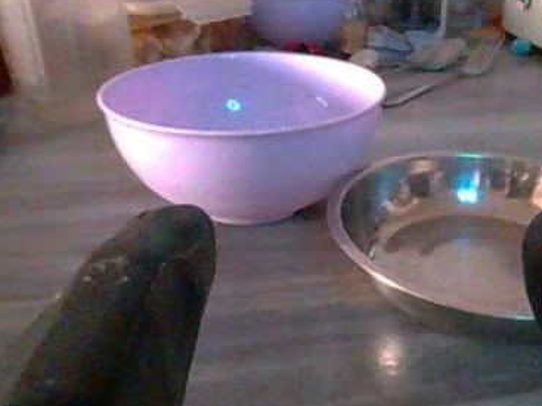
Does moving the steel bowl seen at 434,222 to the image centre require decreasing its x-coordinate?
yes
From which side should air be blown at the steel bowl seen at 434,222 to move it away from the photo's middle, left or right?
left
